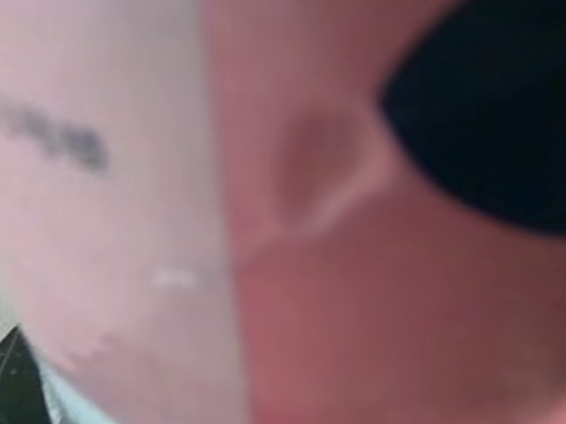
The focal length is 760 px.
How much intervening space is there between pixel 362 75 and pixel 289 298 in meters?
0.016

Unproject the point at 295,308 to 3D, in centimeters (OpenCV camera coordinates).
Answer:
(0.1, 0.6, 5.1)

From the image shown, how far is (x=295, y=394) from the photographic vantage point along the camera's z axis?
0.172 feet

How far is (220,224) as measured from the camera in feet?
0.163

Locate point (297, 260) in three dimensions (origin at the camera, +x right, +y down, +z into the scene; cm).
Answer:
(0.1, 0.3, 5.0)

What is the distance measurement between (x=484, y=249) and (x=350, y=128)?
12 millimetres

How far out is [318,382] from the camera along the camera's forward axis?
0.052 m

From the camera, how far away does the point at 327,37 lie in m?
0.044

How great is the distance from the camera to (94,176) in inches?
2.01

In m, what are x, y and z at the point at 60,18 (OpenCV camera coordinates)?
(-0.014, -0.012, 0.047)

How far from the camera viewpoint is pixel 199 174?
0.160 feet

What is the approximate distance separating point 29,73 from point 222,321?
0.021m

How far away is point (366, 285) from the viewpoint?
0.163ft

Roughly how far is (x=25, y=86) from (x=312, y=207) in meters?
0.021

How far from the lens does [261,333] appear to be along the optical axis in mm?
52

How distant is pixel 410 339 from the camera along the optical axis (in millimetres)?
51
